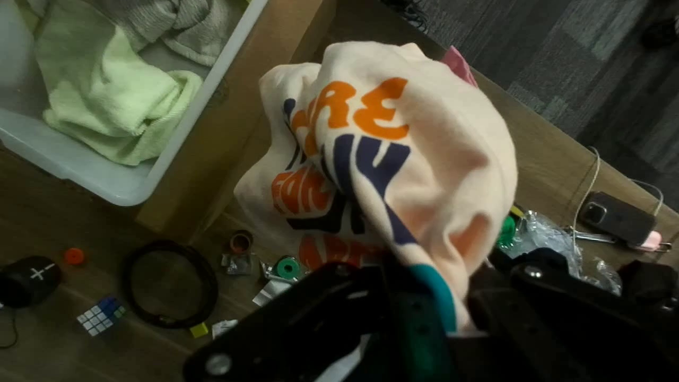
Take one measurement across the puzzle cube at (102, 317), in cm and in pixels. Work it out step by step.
Physical size ≈ 5.9 cm
Opposite edges: (94, 305), (110, 327)
Size in pixels = √((110 − 94)² + (327 − 305)²) = 27 px
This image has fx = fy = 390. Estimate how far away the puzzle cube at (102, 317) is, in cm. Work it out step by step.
Distance from the camera = focal length × physical size ÷ size in pixels = 390 × 5.9 ÷ 27 = 85.2 cm
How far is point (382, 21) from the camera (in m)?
0.789
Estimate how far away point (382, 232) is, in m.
0.116
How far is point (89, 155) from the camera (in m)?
0.514
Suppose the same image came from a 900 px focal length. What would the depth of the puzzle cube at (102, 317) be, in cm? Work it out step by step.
Distance from the camera = focal length × physical size ÷ size in pixels = 900 × 5.9 ÷ 27 = 196.7 cm
